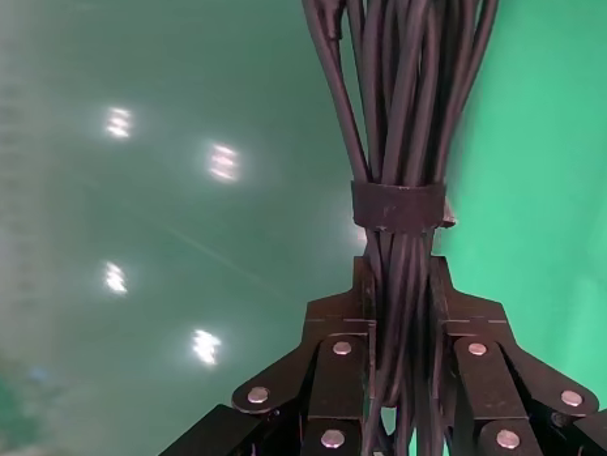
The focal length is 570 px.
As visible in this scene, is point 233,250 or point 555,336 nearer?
point 555,336

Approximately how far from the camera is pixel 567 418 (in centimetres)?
9.8

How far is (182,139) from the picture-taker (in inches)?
21.63

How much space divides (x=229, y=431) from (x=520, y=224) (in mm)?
317

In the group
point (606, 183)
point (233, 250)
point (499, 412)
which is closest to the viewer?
point (499, 412)

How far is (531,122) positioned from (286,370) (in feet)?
0.98

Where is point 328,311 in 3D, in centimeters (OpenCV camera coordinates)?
(0.6, 2.1, 14.2)

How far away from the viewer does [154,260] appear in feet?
2.01

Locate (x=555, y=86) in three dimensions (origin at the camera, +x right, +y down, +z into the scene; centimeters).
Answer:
(15.6, -8.8, 34.2)

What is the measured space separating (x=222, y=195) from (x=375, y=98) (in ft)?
1.30

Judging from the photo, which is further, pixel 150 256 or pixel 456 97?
pixel 150 256

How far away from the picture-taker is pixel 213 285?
21.87 inches

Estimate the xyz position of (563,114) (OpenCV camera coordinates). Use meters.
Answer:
(0.161, -0.071, 0.341)

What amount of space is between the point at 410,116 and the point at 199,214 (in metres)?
0.43

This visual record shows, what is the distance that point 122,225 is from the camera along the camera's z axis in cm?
64.4

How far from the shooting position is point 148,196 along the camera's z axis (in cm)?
60.2

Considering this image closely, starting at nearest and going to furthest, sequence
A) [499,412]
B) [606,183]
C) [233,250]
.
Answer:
[499,412]
[606,183]
[233,250]

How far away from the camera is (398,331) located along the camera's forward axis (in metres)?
0.15

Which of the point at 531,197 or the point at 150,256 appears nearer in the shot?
the point at 531,197

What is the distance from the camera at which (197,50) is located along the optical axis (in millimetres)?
515

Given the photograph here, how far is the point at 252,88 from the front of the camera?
1.567 feet

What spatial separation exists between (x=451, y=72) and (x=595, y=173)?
0.814 ft

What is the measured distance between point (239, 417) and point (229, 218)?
42.6cm
